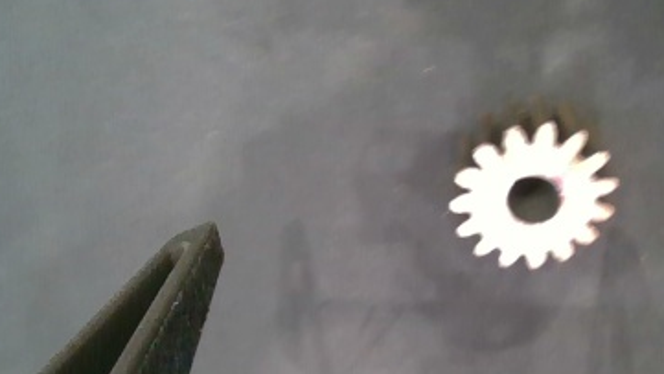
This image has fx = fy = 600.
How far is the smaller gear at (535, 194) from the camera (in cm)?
15.4
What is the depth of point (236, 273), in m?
0.205
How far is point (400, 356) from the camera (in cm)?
22.2
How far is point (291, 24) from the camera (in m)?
0.158
